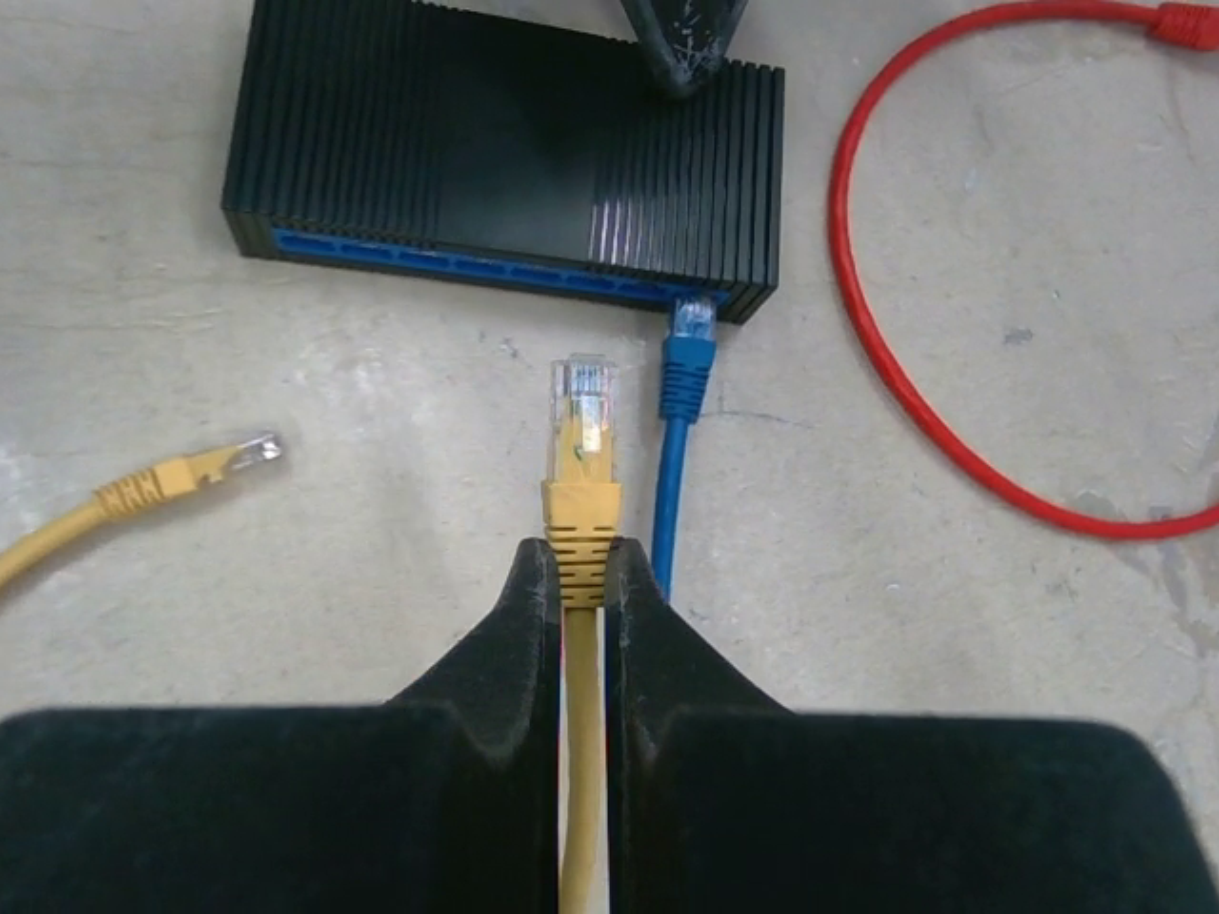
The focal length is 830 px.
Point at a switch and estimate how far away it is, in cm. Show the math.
Location: (496, 153)
Endpoints: (237, 115), (779, 190)
Size in the image = sqrt((779 - 237)**2 + (190 - 115)**2) = 547 px
Physical size ~ 13.9 cm
Depth = focal length * physical size / size in the image = 830 * 13.9 / 547 = 21.1 cm
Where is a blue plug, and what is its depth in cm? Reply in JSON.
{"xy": [690, 362], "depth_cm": 21.9}
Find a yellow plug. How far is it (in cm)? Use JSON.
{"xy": [581, 448], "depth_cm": 14.4}
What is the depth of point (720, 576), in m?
0.23
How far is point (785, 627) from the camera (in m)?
0.23
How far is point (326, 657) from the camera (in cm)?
20.7
